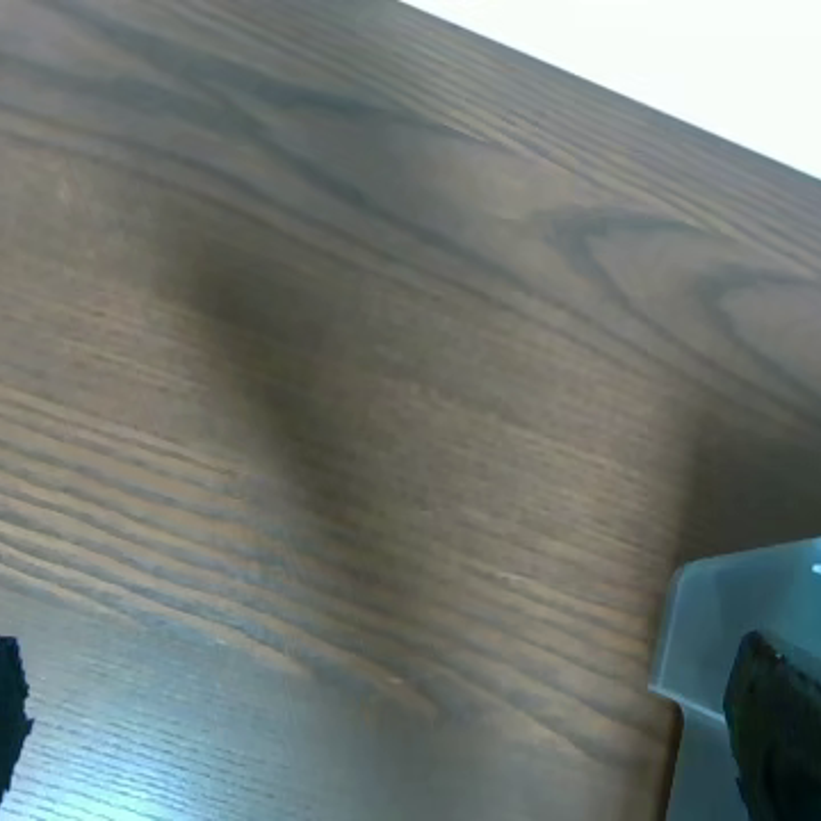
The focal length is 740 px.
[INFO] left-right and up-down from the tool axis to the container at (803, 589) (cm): right: 16.0 and down: 10.2
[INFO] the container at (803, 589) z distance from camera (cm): 26.5
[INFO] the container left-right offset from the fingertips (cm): right: 16.0
